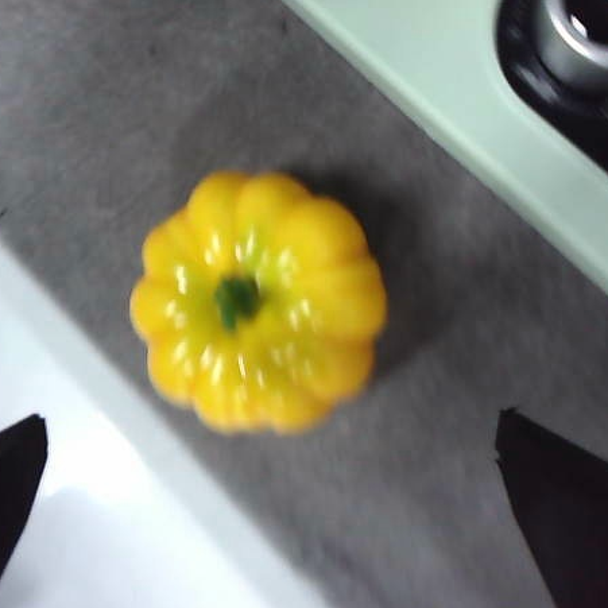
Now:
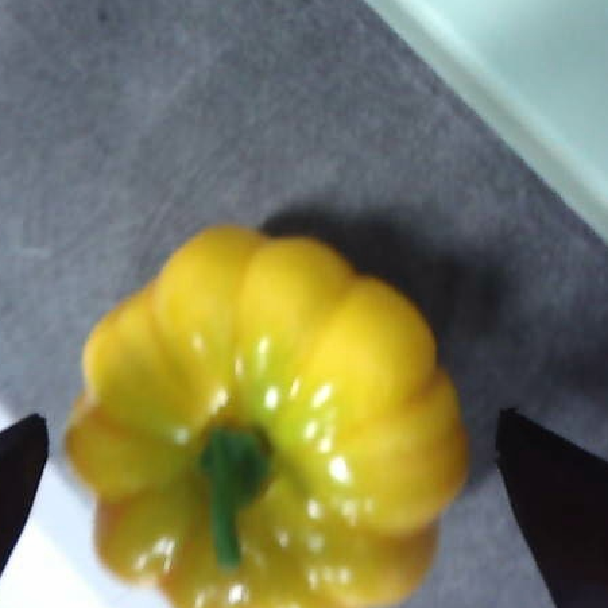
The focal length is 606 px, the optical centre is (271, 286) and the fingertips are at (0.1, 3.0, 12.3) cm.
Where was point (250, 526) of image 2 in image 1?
[248, 336]
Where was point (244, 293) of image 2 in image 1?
[239, 203]
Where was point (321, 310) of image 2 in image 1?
[285, 210]
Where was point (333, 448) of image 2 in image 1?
[294, 285]
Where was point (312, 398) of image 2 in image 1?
[280, 257]
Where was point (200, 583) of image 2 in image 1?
[216, 365]
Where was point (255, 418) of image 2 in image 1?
[248, 272]
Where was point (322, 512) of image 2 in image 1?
[291, 325]
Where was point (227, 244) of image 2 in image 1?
[228, 178]
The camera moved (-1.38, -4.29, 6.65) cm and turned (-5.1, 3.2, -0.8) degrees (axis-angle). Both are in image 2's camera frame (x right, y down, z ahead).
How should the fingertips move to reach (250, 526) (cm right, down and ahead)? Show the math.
Same point in image 1: (248, 336)
Lens distortion: small
With the camera's turn undone = (248, 336) rotated by (5.1, -3.2, 0.8) degrees = (214, 281)
Disparity in y = 281 - 526 = -245 px
Pixels from centre = 281 - 286 = -5 px
Depth = (focal length × move down - pixels from centre × move ahead) / disparity = (606 × (-4.29) - (-5) × 6.65) / (-245) = (-2599.74 - (-33.25)) / (-245) = -2566.49 / (-245) = 10.5 cm
Right of the camera = (x - centre x) × depth / focal length = (250 - 271) × 10.5 / 606 = -0.4 cm
Down from the camera = (y - centre y) × depth / focal length = (526 - 286) × 10.5 / 606 = 4.2 cm
Offset = (right, down, depth) - fingertips = (-0.4, 4.2, 10.5) - (0.1, 3.0, 12.3) = (-0.5, 1.2, -1.8) cm
Would closing now pinch that exact spot? yes
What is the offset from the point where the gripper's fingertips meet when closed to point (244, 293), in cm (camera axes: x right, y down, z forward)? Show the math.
Same point in image 1: (239, 203)
Lens distortion: small
With the camera's turn undone = (239, 203) rotated by (5.1, -3.2, 0.8) degrees = (206, 146)
Disparity in y = 146 - 293 = -147 px
Pixels from centre = 146 - 286 = -140 px
Depth = (focal length × move down - pixels from centre × move ahead) / disparity = (606 × (-4.29) - (-140) × 6.65) / (-147) = (-2599.74 - (-931)) / (-147) = -1668.74 / (-147) = 11.4 cm
Right of the camera = (x - centre x) × depth / focal length = (244 - 271) × 11.4 / 606 = -0.5 cm
Down from the camera = (y - centre y) × depth / focal length = (293 - 286) × 11.4 / 606 = 0.1 cm
Offset = (right, down, depth) - fingertips = (-0.5, 0.1, 11.4) - (0.1, 3.0, 12.3) = (-0.6, -2.9, -0.9) cm
Would closing now pinch that exact spot? no
